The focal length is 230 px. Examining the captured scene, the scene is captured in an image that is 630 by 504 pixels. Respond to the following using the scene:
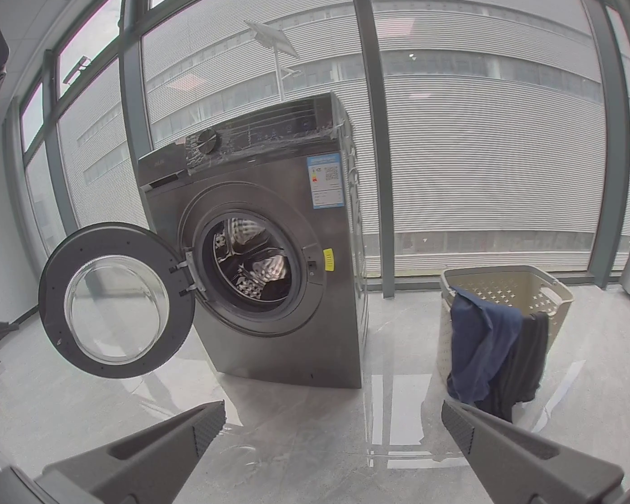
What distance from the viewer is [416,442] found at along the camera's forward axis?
1.545ft

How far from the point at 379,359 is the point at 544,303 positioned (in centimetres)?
62.4

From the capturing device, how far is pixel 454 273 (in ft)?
2.247

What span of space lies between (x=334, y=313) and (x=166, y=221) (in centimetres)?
55.5

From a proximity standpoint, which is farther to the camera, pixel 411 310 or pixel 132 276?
pixel 411 310

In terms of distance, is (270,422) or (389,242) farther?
(389,242)

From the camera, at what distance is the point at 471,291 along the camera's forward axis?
2.279ft

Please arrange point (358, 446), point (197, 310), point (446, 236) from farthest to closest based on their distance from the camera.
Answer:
point (446, 236) > point (197, 310) > point (358, 446)

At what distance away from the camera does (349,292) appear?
564mm

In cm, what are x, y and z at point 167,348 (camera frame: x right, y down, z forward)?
(-45.7, 28.1, 60.9)

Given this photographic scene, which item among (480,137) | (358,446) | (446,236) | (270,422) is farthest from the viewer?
(446,236)

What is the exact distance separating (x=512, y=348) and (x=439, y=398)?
298 mm

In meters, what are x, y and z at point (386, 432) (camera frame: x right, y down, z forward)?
(0.201, 0.508, 0.523)

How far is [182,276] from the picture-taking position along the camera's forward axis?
63.5 cm

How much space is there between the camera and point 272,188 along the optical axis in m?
0.523

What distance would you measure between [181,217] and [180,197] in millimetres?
57

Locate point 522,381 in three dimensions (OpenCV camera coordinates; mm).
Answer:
(573, 336, 435)

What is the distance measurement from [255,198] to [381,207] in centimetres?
72.2

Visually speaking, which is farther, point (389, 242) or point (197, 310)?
point (389, 242)

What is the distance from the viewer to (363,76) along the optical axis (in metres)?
1.000

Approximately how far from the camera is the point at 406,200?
3.855 ft

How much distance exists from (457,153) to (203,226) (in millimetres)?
1170

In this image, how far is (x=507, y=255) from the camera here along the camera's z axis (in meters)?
1.146
